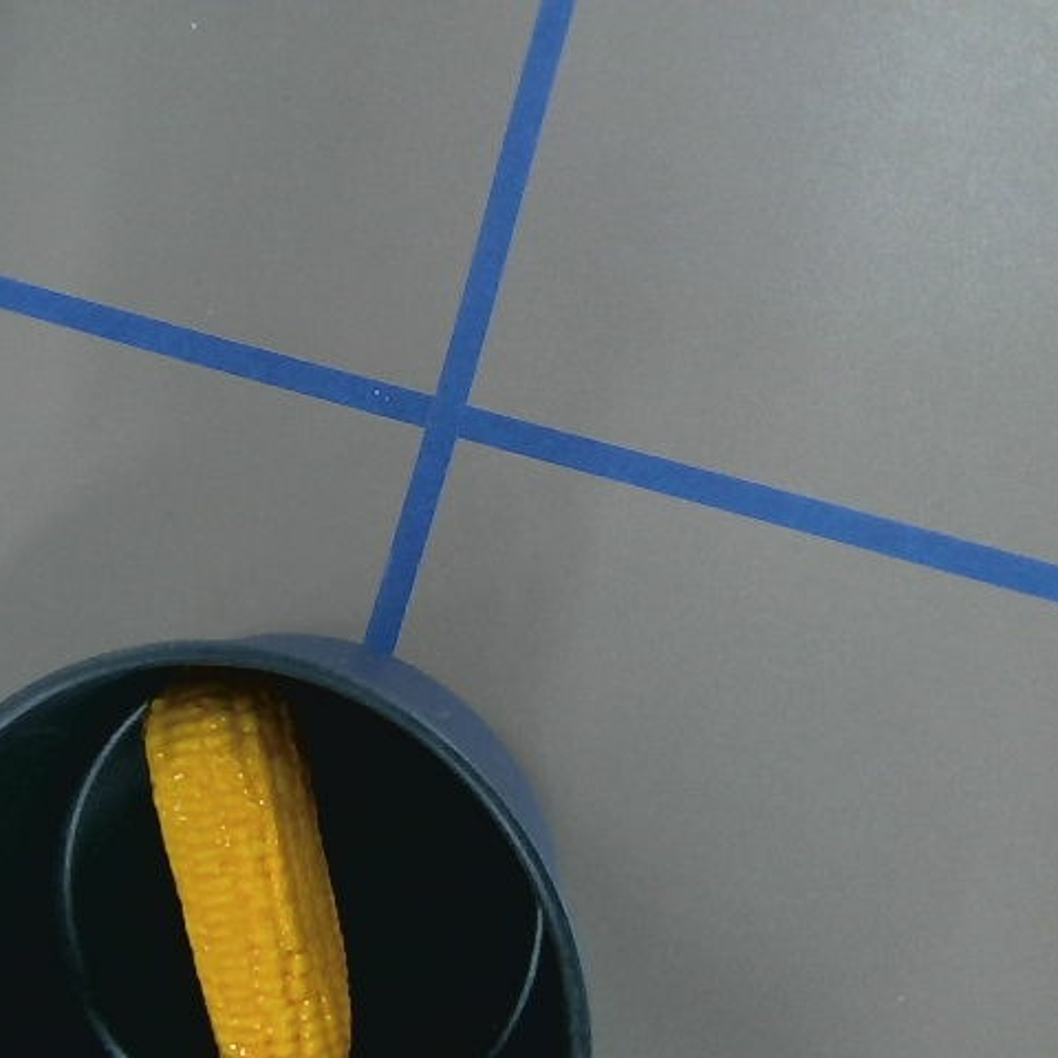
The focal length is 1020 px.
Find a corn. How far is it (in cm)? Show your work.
Location: (232, 792)
Endpoints: (178, 890), (322, 855)
Size in the image = sqrt((322 - 178)**2 + (890 - 855)**2) = 148 px
True size ~ 4.1 cm
Distance = focal length * true size / size in the image = 1020 * 4.1 / 148 = 28.3 cm
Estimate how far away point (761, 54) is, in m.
0.30
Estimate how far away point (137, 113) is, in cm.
32.5
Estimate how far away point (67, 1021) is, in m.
0.31
